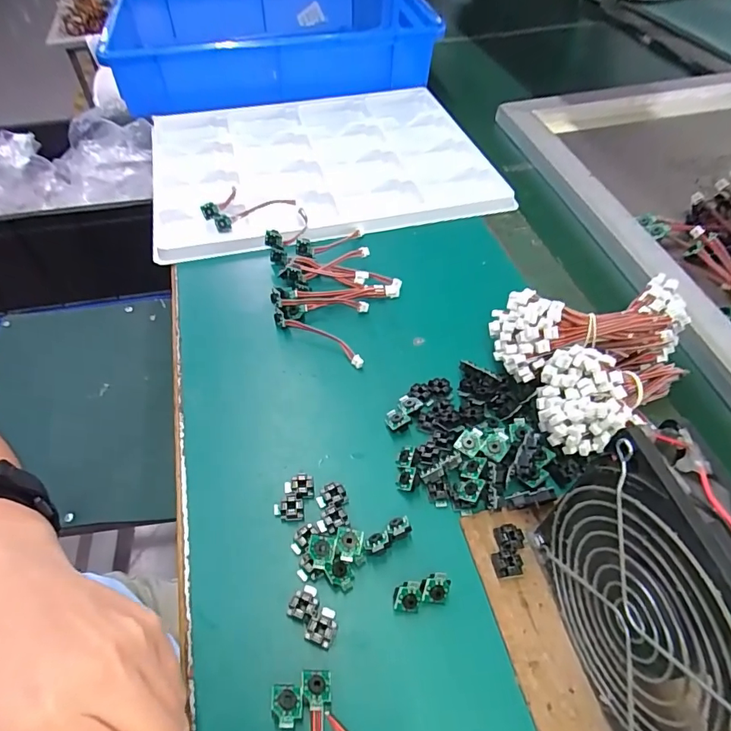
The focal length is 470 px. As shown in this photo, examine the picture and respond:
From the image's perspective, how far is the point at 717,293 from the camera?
44.2cm

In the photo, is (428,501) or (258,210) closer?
(428,501)

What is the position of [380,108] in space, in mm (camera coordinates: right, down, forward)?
(17, -330, 650)

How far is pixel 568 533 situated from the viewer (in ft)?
0.768

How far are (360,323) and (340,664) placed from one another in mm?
253

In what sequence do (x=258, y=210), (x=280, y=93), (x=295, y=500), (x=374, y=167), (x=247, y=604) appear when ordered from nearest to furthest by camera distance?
(x=247, y=604), (x=295, y=500), (x=258, y=210), (x=374, y=167), (x=280, y=93)

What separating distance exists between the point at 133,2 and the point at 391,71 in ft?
1.326

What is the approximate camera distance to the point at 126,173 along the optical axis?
1.060 meters

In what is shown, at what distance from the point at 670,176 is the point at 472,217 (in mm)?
287

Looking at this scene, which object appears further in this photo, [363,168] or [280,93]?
[280,93]

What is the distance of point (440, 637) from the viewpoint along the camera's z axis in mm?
245

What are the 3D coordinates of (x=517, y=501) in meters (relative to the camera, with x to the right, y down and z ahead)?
(0.091, 0.082, 0.283)

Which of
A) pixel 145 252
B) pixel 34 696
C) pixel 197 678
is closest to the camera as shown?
pixel 34 696

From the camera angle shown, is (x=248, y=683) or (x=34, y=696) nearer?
(x=34, y=696)

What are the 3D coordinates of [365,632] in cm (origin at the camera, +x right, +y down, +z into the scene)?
(0.0, 14.5, 24.6)

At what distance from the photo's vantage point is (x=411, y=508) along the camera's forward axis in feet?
0.959

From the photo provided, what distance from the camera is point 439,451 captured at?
31.0cm

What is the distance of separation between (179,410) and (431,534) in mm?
196

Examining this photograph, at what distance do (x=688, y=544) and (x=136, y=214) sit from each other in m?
1.005

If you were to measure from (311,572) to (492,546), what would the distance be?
0.108 m

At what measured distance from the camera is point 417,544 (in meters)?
0.279

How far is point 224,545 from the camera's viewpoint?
273 mm

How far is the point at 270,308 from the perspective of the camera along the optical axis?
1.296 feet
